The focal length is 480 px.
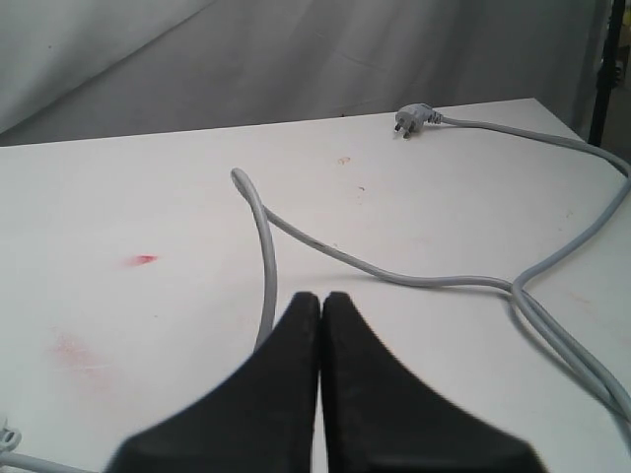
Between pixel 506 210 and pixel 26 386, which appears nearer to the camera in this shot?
pixel 26 386

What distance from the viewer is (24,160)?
0.642m

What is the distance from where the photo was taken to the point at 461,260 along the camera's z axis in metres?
0.412

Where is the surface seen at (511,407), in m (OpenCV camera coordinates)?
(0.120, 0.117, 0.298)

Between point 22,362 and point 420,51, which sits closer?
point 22,362

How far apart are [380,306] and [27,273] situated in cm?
31.7

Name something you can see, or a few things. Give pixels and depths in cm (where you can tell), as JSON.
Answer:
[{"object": "plug", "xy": [414, 118], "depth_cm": 60.2}, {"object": "cord", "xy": [394, 277]}]

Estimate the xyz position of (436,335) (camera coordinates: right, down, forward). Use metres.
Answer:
(0.087, 0.086, 0.348)

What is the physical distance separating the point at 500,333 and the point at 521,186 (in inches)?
8.17

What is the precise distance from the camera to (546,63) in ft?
3.088

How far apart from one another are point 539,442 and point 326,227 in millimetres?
249

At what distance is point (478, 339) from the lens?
1.123 feet

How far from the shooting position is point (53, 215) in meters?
0.522

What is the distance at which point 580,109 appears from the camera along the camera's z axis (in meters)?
0.969

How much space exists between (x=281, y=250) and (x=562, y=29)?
771 millimetres

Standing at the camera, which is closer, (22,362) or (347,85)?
(22,362)

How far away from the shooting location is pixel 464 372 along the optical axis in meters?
0.321

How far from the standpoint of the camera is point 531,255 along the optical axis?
41.0cm
